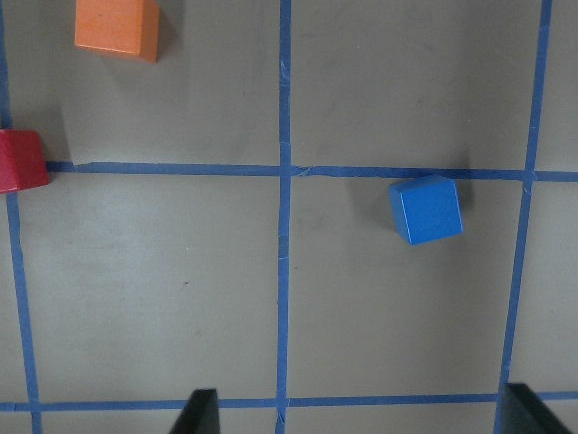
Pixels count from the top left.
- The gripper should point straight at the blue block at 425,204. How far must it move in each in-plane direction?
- right by 76 millimeters, up by 52 millimeters
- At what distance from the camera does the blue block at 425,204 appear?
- about 398 millimeters
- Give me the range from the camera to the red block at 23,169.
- about 378 millimeters
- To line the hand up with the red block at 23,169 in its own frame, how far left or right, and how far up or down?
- left by 256 millimeters, up by 82 millimeters
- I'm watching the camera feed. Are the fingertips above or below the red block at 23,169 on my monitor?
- below
